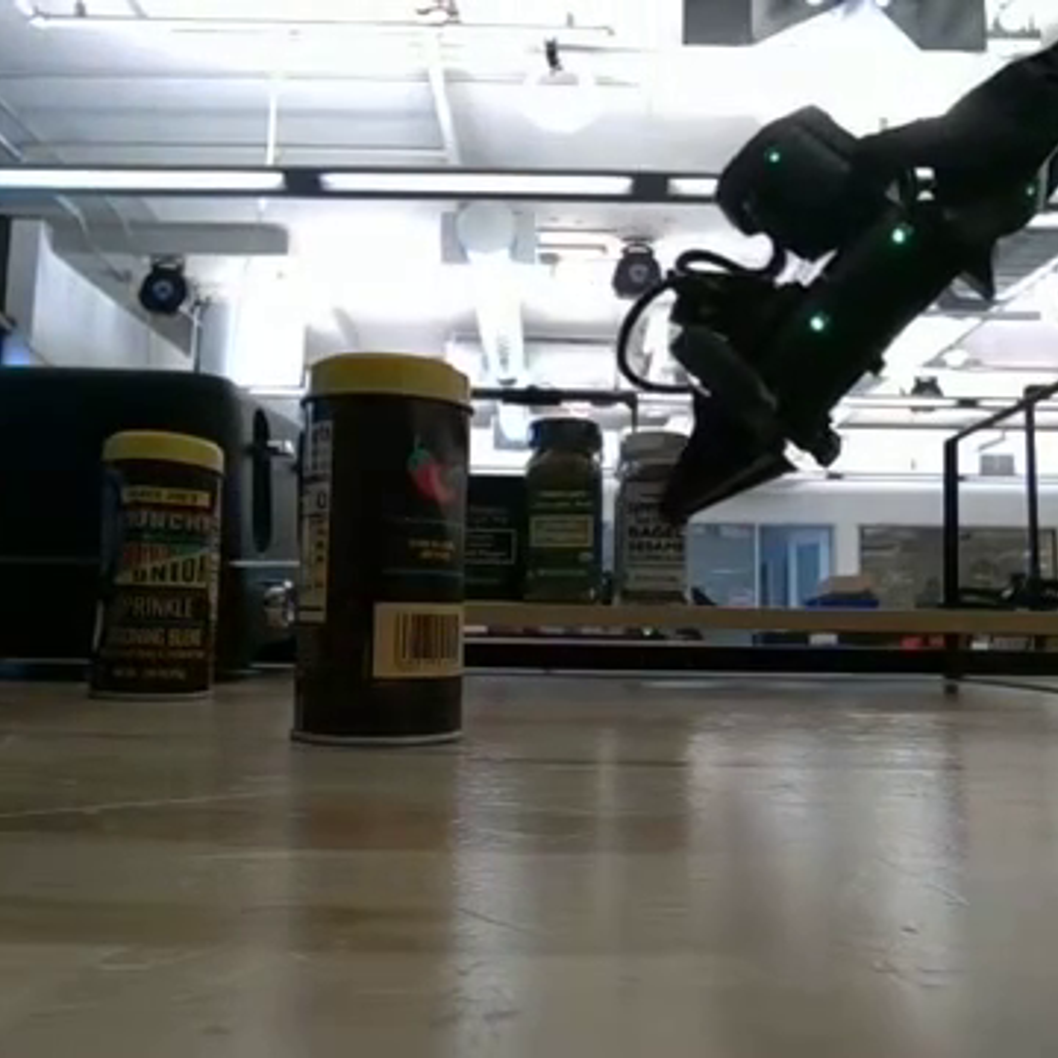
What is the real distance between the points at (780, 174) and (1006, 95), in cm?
11.3
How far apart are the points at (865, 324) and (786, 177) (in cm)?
9.3
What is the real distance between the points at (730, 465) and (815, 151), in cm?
17.5
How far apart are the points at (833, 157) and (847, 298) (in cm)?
8.2
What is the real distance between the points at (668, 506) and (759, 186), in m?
0.184
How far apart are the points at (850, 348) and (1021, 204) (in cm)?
11.0
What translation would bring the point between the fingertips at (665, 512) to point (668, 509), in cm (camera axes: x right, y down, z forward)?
0.1, -0.2, -1.0
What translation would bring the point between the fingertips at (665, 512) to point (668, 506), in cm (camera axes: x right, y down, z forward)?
0.0, -0.3, -1.0
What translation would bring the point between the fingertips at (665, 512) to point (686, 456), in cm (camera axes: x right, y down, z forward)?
0.9, -3.1, -2.2
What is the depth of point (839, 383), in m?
0.515
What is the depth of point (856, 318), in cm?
49.9
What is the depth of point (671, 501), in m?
0.558
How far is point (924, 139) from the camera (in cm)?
47.4
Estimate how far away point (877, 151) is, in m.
0.489
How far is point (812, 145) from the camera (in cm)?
52.0
